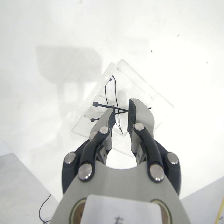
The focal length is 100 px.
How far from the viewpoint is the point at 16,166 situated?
0.970m

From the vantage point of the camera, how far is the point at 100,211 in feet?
0.152

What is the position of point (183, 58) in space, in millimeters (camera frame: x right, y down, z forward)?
(115, -86, 133)

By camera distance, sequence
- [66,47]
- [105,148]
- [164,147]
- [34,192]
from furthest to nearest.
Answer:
[34,192]
[164,147]
[66,47]
[105,148]

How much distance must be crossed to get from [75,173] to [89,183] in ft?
0.048

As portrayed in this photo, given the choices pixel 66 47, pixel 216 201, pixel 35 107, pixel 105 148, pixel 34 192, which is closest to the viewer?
pixel 105 148

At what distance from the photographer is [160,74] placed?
0.139 meters

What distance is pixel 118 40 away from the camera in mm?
115

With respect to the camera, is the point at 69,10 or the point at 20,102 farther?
the point at 20,102

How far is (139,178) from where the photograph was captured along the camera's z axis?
56 millimetres

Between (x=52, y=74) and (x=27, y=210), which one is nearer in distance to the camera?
(x=52, y=74)

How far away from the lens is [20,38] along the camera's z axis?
106 mm

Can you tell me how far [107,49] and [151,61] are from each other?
66 millimetres

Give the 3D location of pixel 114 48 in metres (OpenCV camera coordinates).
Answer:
(0.004, -0.084, 0.118)

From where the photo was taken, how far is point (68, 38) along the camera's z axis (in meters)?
0.110

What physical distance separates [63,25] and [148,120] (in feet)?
0.461

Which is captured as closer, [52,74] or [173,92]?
[52,74]

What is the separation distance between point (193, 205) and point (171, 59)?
315.2 cm

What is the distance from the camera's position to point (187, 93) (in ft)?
0.520

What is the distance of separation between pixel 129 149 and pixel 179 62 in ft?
0.582

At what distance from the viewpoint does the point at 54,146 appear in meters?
0.163

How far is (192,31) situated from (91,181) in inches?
8.51

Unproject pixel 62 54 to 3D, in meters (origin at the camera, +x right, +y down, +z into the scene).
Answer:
(-0.058, -0.069, 0.116)
